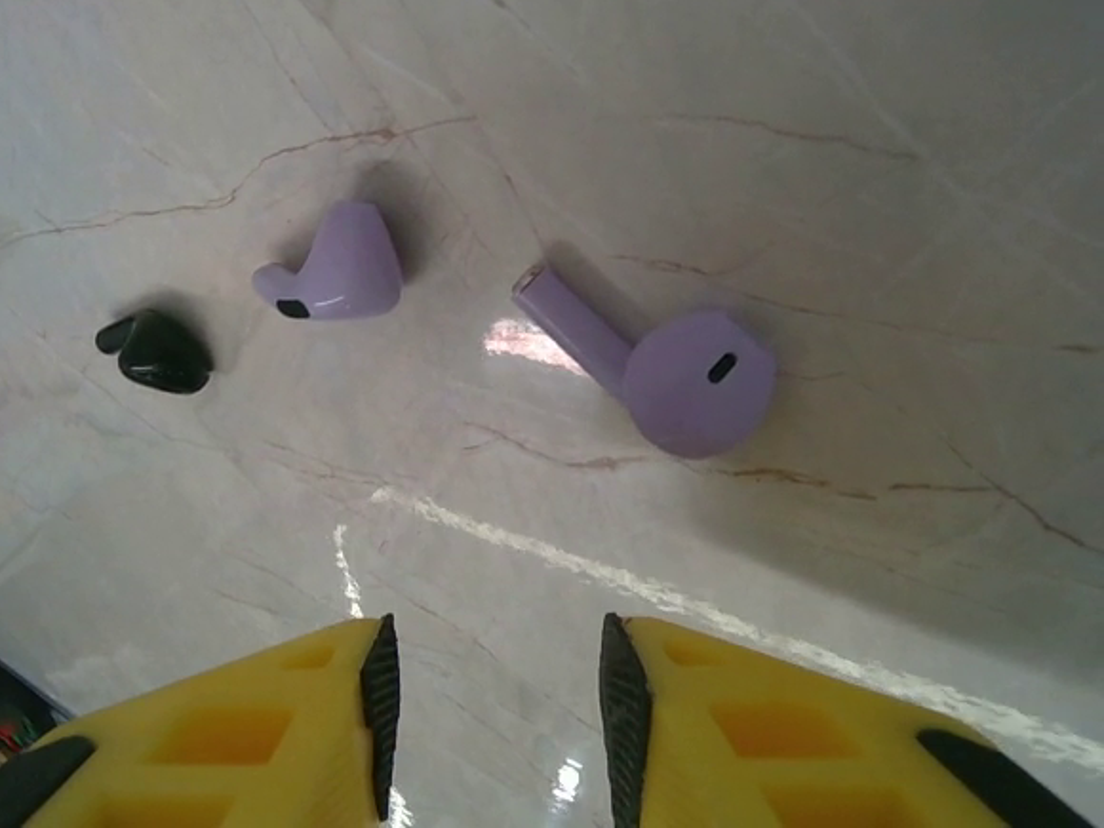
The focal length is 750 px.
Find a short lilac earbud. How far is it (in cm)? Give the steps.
Position in the image: (337, 265)
Endpoints: (291, 317), (388, 235)
Size in pixels = sqrt((388 - 291)^2 + (317 - 235)^2) = 127 px
Physical size ≈ 1.8 cm
Distance from the camera = focal length * physical size / size in pixels = 750 * 1.8 / 127 = 10.6 cm
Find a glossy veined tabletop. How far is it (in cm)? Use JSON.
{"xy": [800, 105], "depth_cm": 7.1}
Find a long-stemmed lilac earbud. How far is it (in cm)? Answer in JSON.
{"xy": [657, 362], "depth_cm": 8.9}
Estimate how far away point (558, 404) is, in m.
0.105
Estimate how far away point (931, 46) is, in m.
0.064
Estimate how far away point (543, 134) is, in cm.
8.7
